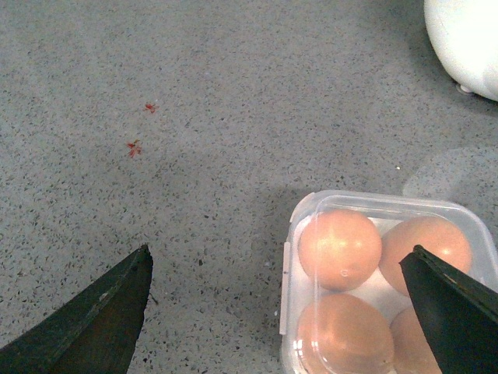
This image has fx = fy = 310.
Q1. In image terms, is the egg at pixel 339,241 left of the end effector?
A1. No.

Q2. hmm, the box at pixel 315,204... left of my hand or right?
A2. Right.

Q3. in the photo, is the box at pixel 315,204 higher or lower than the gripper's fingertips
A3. Higher.

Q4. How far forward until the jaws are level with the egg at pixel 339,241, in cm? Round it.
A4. Approximately 4 cm.

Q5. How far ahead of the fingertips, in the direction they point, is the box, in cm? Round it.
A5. Approximately 5 cm.

